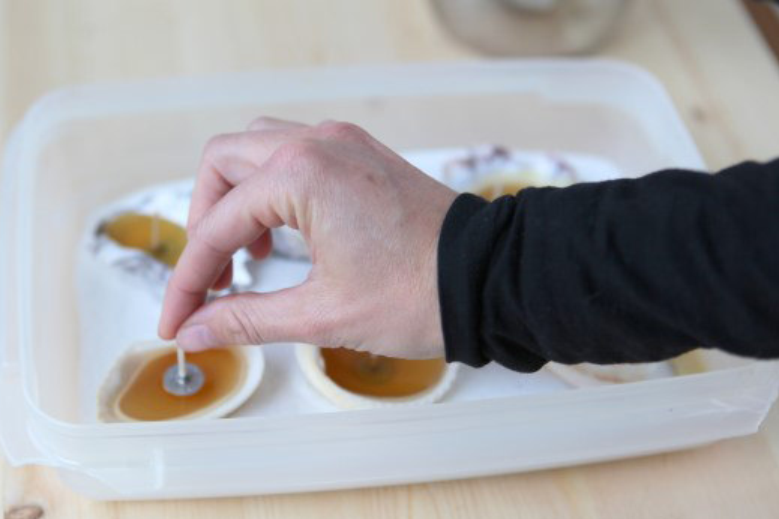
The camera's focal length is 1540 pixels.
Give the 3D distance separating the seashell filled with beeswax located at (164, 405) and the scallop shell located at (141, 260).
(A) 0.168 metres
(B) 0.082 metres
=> B
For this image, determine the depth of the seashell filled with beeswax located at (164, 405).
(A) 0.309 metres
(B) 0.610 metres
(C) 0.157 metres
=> B
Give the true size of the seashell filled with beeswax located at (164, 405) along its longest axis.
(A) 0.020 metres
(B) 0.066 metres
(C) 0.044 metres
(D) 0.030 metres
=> B
